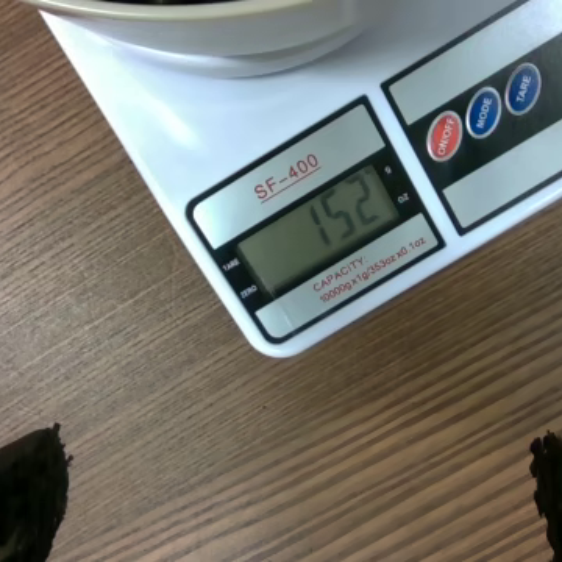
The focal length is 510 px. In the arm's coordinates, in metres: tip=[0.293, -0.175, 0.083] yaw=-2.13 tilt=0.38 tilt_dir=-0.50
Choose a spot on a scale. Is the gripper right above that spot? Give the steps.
Scale: pixel (498, 186)
Going straight down, the gripper lands at: (316, 353)
Error right in the picture ≈ 0.059 m
Error up in the picture ≈ 0.060 m
Picture right, in the arm's axes = (cos(yaw), sin(yaw)) = (cos(-2.13), sin(-2.13)) = (-0.531, -0.848)
Picture up, in the arm's axes = (-sin(yaw), cos(yaw)) = (0.848, -0.531)
Move = error right · picture right + error up · picture up = 0.059 · (-0.531, -0.848) + 0.060 · (0.848, -0.531) = (0.020, -0.082) m
New position = tip + move = (0.293, -0.175) + (0.020, -0.082) = (0.313, -0.257) m
Length of the move = √(0.020² + (-0.082)²) = 0.084 m
Lined up (within 0.02 m)? 0.084 ≥ 0.02, so no
